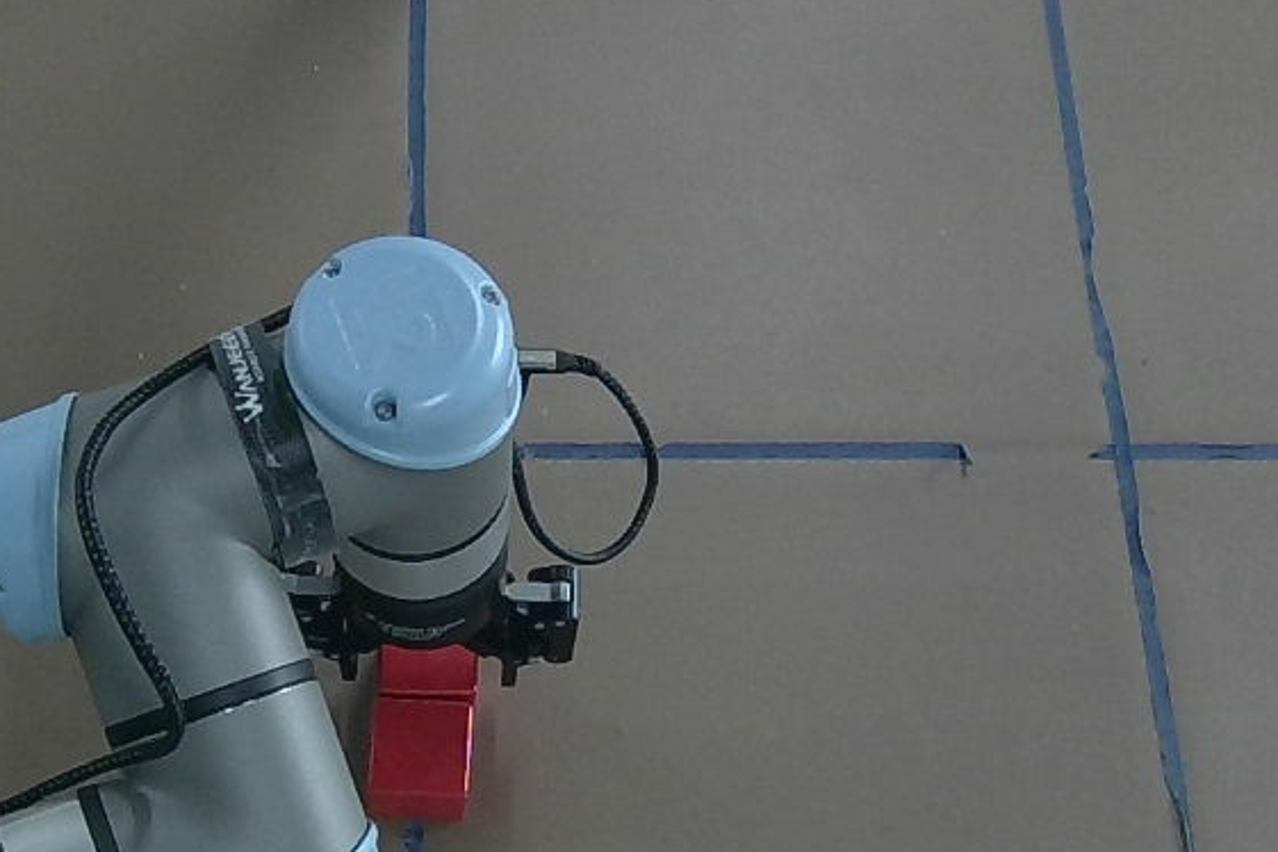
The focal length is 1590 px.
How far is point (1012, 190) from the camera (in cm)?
96.8
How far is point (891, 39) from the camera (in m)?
1.003
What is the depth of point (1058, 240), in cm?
94.9
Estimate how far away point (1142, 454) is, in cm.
90.1
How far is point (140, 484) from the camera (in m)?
0.498
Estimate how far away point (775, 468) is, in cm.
89.8
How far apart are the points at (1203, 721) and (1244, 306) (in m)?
0.262
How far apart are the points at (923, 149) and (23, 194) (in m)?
0.548
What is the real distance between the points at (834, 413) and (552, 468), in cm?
16.4
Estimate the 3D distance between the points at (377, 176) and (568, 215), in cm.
11.9
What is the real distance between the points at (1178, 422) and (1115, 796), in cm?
22.8
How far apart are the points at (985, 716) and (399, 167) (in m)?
0.472
